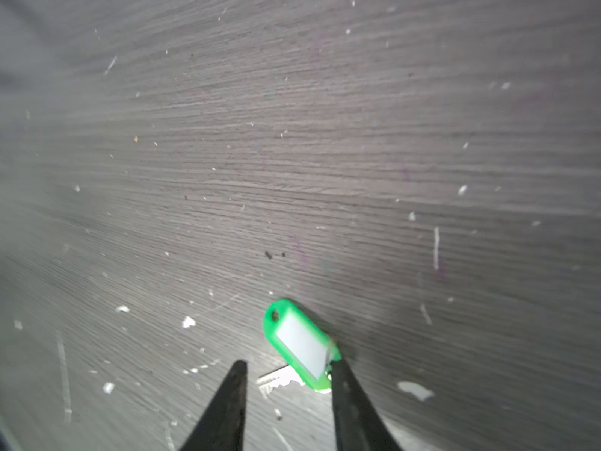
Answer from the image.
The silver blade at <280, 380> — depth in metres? 0.135
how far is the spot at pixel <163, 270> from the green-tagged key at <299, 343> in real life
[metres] 0.116
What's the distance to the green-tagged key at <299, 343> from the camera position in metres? 0.127
